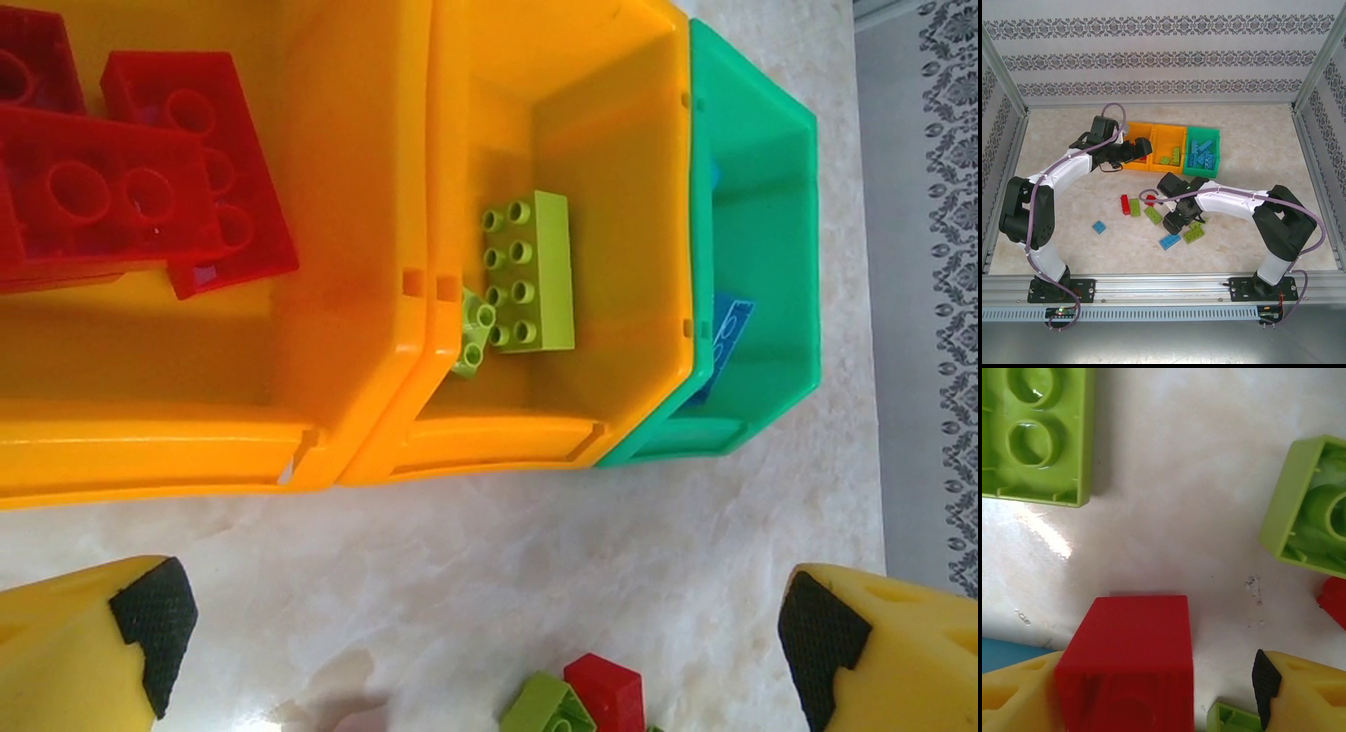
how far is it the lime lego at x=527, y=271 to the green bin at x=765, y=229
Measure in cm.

15.6 cm.

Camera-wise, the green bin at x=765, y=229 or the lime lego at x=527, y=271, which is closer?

The lime lego.

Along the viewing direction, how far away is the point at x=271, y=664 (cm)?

20.0 cm.

